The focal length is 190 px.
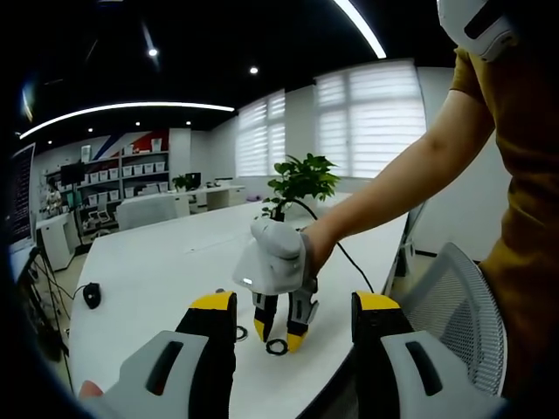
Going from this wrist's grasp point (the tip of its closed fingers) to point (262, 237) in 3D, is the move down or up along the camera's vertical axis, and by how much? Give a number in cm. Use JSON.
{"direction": "up", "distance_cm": 3.9}

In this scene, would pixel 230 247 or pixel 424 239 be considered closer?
pixel 230 247

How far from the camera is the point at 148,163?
3.24 metres

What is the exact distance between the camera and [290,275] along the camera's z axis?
17.1 centimetres

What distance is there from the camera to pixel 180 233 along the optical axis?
76.5 centimetres

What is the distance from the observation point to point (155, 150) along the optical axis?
11.035ft

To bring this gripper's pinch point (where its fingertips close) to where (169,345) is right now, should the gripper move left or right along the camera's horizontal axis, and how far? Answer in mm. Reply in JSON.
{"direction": "left", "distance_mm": 52}

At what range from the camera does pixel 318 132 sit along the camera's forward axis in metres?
2.47

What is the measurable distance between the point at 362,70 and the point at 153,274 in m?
2.95

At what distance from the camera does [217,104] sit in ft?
11.00

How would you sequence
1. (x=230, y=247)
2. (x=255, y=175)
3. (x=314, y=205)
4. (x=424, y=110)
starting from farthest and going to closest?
(x=255, y=175) > (x=424, y=110) > (x=314, y=205) > (x=230, y=247)

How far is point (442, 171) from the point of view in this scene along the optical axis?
18.9cm

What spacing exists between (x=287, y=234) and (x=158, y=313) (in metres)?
0.34

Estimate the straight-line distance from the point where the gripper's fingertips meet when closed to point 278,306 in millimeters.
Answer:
253

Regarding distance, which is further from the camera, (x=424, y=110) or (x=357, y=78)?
(x=357, y=78)

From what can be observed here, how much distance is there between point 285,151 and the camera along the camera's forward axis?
2.91 meters

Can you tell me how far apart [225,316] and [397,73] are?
109.32 inches

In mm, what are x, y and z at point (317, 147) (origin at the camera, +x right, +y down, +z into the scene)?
(407, -989, 2519)

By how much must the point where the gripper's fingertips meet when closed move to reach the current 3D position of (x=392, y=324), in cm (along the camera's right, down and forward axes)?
(4.6, -0.7, -4.9)

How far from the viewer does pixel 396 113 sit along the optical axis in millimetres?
1723

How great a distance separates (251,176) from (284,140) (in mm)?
1043

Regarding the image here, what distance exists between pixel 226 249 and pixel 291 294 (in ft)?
1.49

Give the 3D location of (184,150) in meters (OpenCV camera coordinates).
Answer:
(-2.695, -1.677, 4.006)

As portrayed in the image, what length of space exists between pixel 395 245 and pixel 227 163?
4.23 meters

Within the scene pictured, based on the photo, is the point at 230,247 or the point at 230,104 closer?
the point at 230,247

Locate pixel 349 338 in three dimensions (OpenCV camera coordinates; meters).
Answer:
(0.101, 0.204, 0.246)

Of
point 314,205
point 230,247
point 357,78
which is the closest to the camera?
point 230,247
